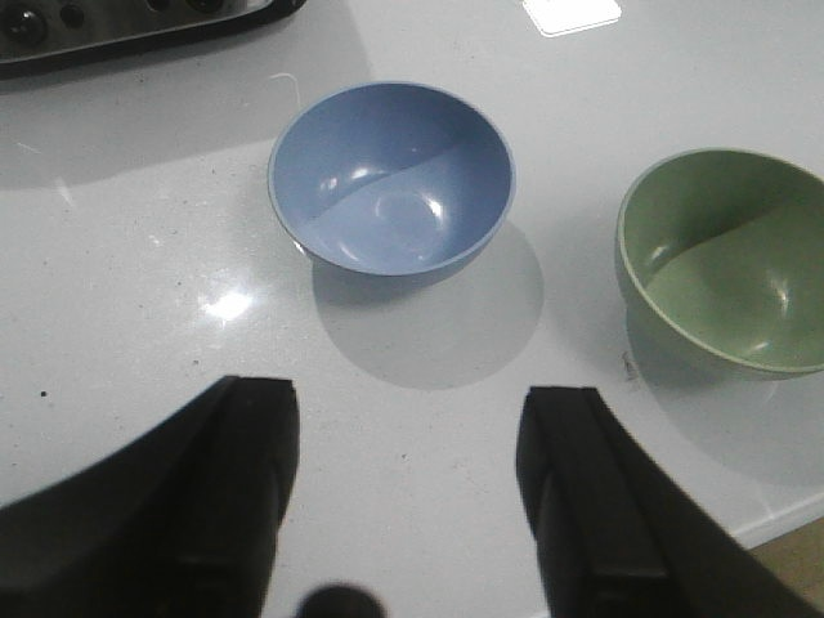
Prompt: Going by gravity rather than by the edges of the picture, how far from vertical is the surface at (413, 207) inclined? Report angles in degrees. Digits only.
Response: 82

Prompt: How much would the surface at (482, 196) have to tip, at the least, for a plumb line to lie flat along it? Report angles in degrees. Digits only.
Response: 29

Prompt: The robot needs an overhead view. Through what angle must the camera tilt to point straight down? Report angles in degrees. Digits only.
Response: 28

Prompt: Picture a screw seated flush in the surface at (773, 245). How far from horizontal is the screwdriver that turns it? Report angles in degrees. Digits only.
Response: 45

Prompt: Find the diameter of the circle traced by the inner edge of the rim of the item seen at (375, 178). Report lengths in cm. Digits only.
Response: 13.0

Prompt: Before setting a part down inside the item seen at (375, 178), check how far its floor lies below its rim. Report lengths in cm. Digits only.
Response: 5.5

